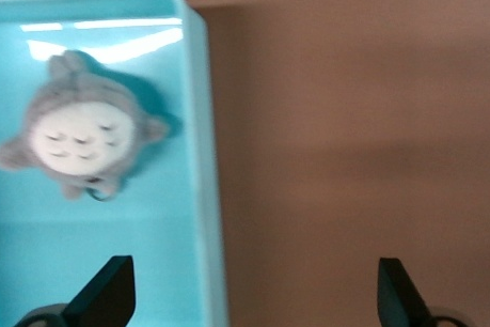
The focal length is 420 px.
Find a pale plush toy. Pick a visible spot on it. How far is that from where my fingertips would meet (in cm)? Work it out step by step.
Where the fingertips would meet: pixel (256, 280), depth ≈ 16.4 cm
Pale plush toy: pixel (88, 129), depth ≈ 28.9 cm
Forward = object depth - fingertip depth = 28.9 - 16.4 = 12.5 cm
Right of the fingertips ≈ -12.6 cm
Down from the fingertips ≈ -5.8 cm
Total distance = sqrt(forward^2 + right^2 + down^2) = sqrt(12.5^2 + (-12.6)^2 + (-5.8)^2) = 18.7 cm
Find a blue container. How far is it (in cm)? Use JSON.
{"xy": [18, 247], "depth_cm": 38.3}
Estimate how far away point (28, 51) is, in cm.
34.6
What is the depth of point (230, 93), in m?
0.348
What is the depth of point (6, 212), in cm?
37.6
